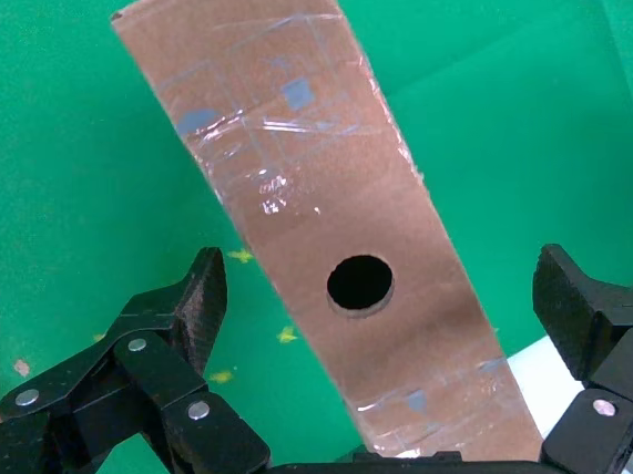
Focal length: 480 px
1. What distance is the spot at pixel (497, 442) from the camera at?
Around 6.2 in.
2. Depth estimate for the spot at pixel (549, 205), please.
Looks like 16.5 in.
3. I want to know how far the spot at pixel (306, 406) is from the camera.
16.9 in from the camera.
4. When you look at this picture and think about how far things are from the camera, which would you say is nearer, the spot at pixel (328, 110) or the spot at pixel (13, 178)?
The spot at pixel (328, 110) is closer to the camera.
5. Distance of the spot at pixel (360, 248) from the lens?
Close to 5.5 in.
